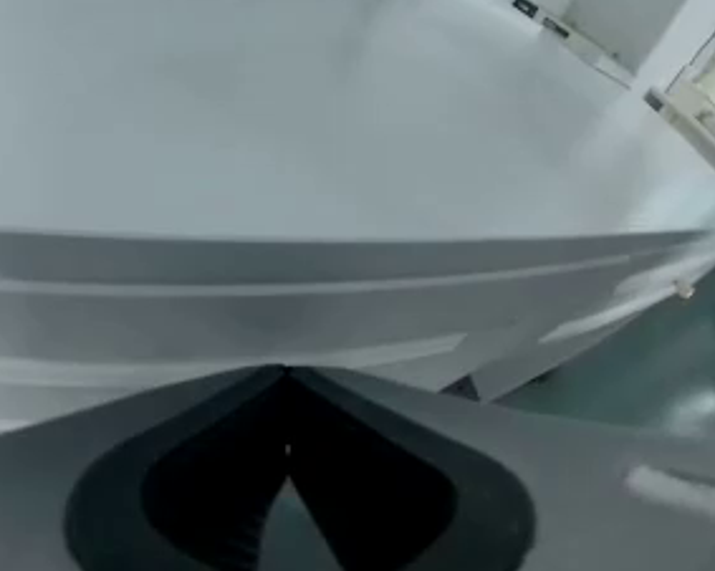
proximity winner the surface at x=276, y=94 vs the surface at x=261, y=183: The surface at x=261, y=183.
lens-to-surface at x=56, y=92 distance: 67 millimeters.
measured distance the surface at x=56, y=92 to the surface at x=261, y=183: 58 millimeters.
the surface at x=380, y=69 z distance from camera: 148 millimeters.
